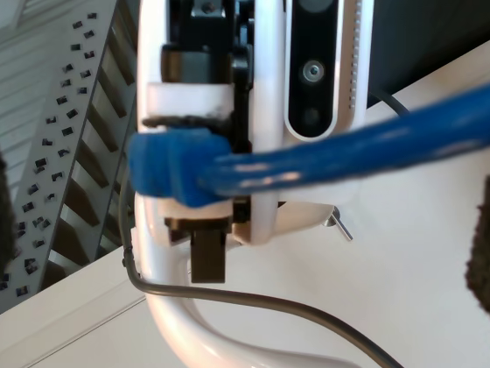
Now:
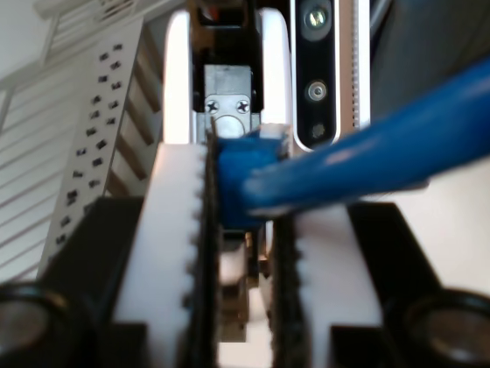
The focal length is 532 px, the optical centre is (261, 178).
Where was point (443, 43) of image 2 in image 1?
[418, 26]
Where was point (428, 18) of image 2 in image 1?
[405, 0]
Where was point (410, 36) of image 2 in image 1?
[387, 17]
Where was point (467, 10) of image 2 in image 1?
out of view
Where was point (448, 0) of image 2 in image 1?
out of view
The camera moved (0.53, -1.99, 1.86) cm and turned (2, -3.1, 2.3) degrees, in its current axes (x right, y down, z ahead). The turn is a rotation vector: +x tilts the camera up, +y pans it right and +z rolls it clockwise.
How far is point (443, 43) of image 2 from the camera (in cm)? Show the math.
Match in image 1: (418, 26)
Lens distortion: small
Without the rotation = (418, 26) rotated by (-2, 3.1, -2.3) degrees = (442, 37)
Shift in y = 37 - 43 = -6 px, too small to triangulate
Depth ≈ 136.3 cm
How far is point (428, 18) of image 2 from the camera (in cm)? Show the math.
Match in image 1: (405, 0)
Lens distortion: small
Without the rotation = (405, 0) rotated by (-2, 3.1, -2.3) degrees = (428, 12)
Shift in y = 12 - 18 = -6 px, too small to triangulate
Depth ≈ 116.6 cm
